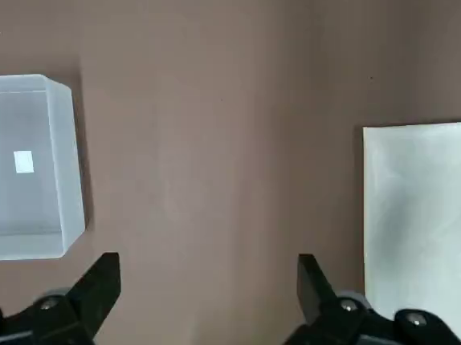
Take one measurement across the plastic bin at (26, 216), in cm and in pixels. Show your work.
Physical size: about 32.5 cm
Edges: (20, 76), (27, 258)
Apparent size = sqrt((27 - 20)^2 + (258 - 76)^2) = 182 px
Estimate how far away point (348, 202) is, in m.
0.643
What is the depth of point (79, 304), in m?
0.107
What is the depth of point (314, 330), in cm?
8.1
